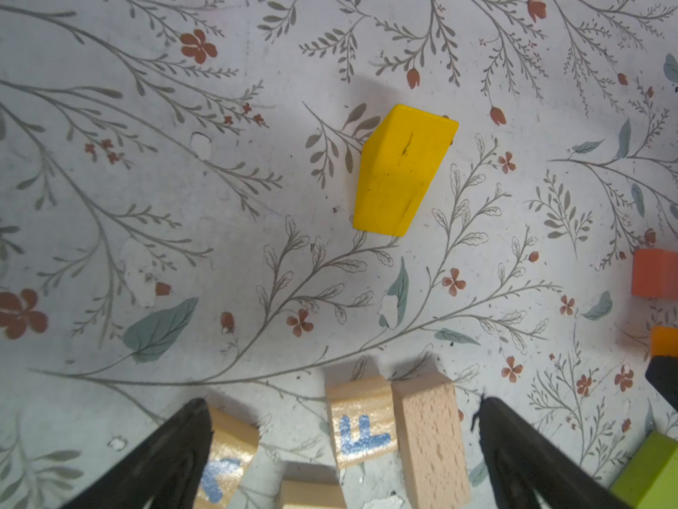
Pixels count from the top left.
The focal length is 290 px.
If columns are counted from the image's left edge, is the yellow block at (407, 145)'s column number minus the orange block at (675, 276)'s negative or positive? negative
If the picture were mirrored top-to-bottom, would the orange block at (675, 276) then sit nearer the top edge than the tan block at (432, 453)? no
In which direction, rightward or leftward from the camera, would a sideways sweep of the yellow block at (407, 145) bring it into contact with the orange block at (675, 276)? rightward
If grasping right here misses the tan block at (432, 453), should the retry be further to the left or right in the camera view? right
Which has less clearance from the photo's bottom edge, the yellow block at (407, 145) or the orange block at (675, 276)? the orange block
